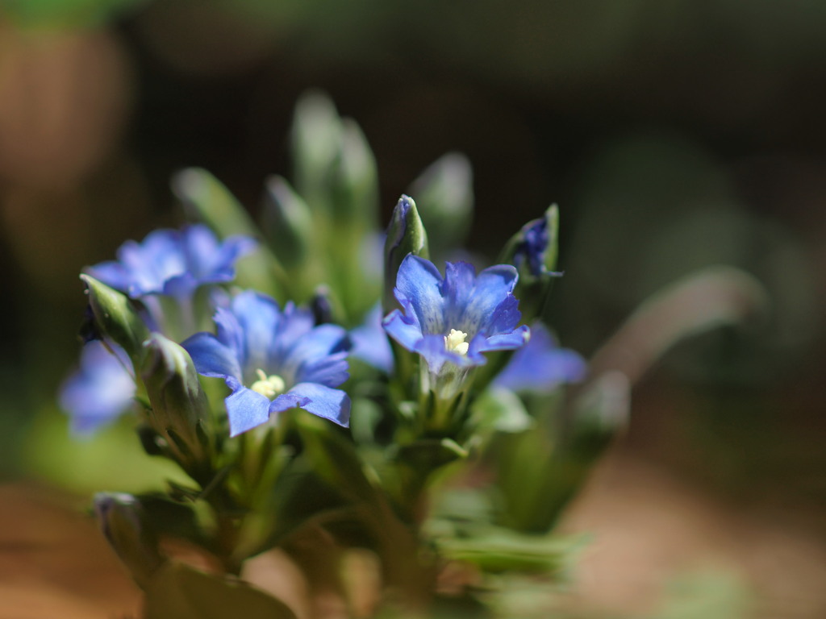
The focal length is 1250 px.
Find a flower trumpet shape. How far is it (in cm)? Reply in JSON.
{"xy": [274, 362], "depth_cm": 12.9}
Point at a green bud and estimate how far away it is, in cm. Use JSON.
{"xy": [177, 403], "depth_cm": 12.1}
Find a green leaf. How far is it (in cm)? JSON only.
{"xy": [511, 551], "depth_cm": 14.1}
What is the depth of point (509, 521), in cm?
15.5
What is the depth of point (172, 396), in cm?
12.0
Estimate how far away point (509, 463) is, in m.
0.158
